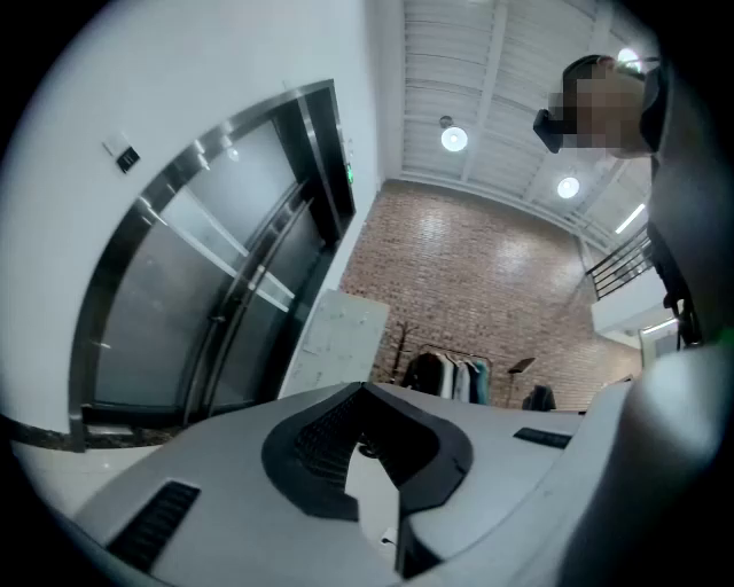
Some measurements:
Q1. Tell me which of point column 311, row 256 and point column 451, row 269 is more distant from the lens.
A1. point column 451, row 269

Q2. Guess how far point column 442, row 252 is from the lens.
A2. 8.8ft

Q3. Compute the depth difference, point column 452, row 210 minus point column 268, row 153.
A3. 6.8ft

Q4. Taking depth into account, what's the distance between point column 442, row 252 and point column 268, row 153?
A4. 8.6ft

Q5. I'd like the distance from the camera to point column 453, row 300.
A5. 7.6ft

Q6. What distance is there between point column 451, row 269 and point column 452, row 210?
A6. 4.9ft

Q7. I need the actual distance from point column 501, row 278 to point column 453, row 300, not the on-screen one.
A7. 3.3ft

